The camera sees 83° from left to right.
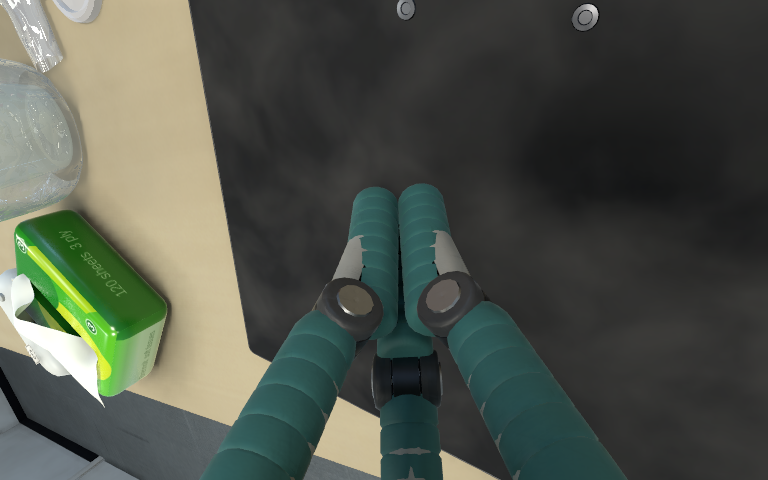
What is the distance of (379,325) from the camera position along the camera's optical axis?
99 millimetres

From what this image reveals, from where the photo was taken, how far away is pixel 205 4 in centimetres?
18.8

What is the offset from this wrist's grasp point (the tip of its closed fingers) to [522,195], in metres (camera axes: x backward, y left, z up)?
(-0.023, -0.044, 0.013)

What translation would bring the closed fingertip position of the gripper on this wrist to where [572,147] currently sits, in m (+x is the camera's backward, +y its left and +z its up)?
(-0.008, -0.054, 0.027)

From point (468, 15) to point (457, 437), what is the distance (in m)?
0.193

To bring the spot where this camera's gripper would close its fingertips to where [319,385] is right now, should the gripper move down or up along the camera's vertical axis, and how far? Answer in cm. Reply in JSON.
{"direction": "down", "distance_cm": 2.7}

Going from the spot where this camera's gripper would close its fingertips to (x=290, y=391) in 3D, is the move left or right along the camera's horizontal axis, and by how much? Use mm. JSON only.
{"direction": "left", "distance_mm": 20}

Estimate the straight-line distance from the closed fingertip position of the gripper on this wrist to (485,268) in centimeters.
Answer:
5.7

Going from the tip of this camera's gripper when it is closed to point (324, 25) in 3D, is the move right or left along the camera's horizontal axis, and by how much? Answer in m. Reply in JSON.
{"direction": "left", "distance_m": 0.027}

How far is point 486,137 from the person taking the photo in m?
0.150

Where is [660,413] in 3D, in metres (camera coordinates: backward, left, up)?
(-0.161, -0.102, -0.064)

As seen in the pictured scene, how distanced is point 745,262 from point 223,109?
21.1cm

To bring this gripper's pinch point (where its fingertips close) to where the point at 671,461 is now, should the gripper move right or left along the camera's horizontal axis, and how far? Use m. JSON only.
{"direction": "right", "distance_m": 0.105}

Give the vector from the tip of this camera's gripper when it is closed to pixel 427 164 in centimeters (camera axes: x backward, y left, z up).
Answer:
(-3.6, -1.2, 2.6)

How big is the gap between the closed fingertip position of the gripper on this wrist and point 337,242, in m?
0.083

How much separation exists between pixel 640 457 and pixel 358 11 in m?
0.201

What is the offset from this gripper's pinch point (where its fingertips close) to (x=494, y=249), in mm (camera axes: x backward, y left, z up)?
(-37, -37, -6)

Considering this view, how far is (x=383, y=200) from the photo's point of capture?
4.93 inches

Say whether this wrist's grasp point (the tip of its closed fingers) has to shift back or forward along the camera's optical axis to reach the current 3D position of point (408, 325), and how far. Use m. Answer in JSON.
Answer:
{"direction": "back", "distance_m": 0.024}

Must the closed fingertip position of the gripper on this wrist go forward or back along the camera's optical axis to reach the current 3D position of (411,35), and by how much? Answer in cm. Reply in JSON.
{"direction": "forward", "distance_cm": 1.8}
